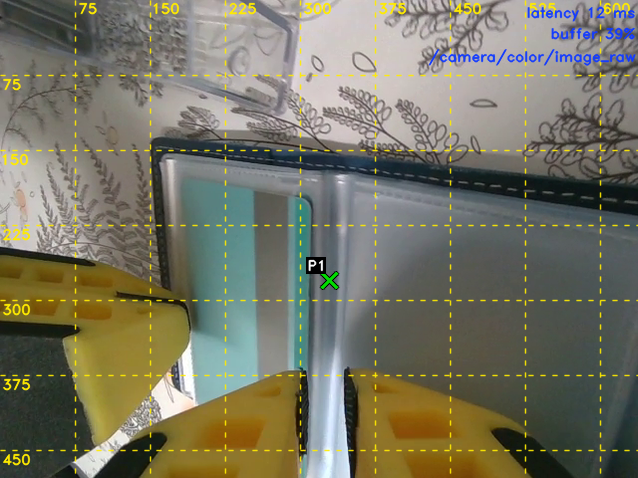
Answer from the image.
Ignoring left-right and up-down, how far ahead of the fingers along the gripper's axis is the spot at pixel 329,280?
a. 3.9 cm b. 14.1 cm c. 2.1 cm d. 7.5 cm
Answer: c
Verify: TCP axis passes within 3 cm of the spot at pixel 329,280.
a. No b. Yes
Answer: b
